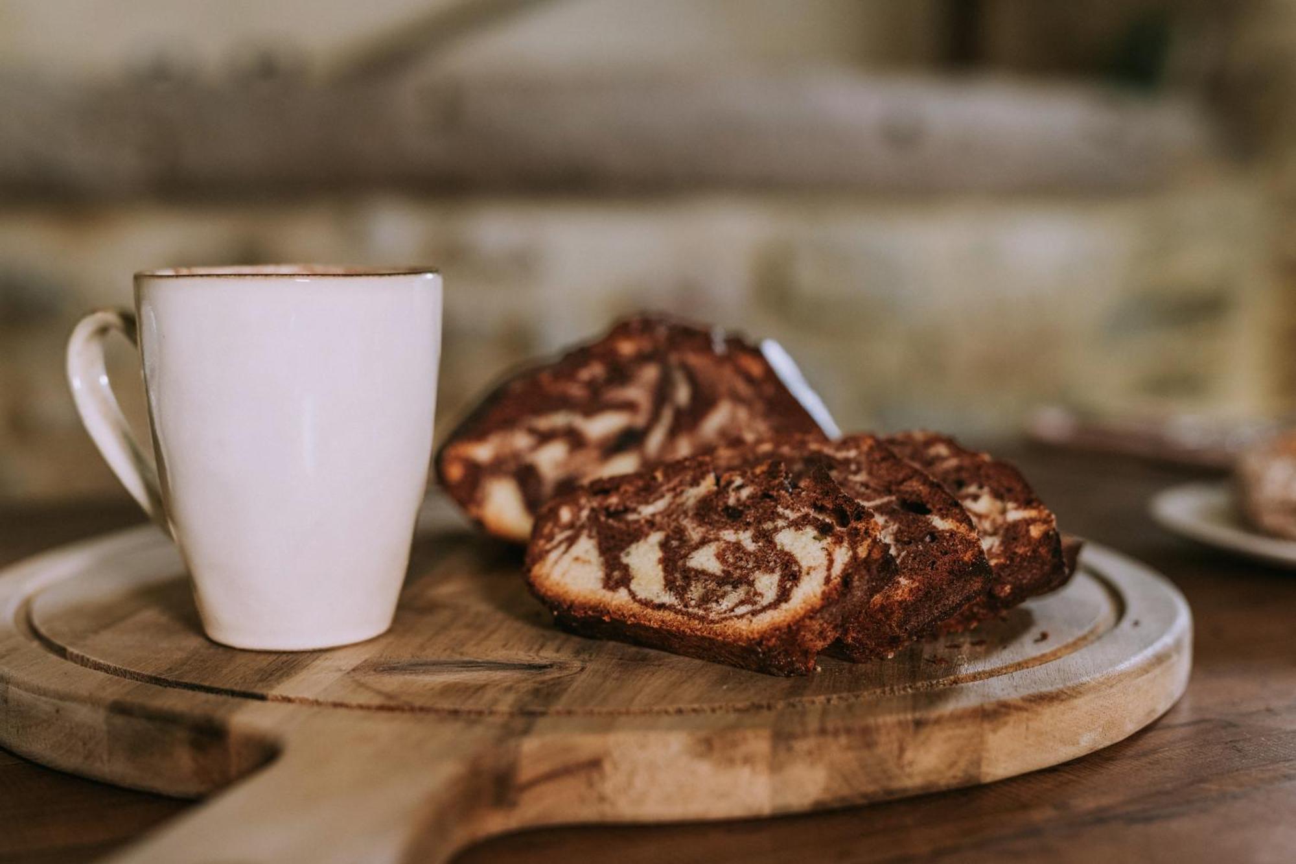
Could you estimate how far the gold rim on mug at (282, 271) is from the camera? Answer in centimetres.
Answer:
46
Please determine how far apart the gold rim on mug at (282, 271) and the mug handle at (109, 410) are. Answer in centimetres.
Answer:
7
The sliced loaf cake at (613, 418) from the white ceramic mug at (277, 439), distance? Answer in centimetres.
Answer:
14
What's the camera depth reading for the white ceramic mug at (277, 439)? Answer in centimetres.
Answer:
44
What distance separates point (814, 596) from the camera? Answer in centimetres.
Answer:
43
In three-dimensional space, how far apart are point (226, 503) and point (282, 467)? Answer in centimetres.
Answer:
2
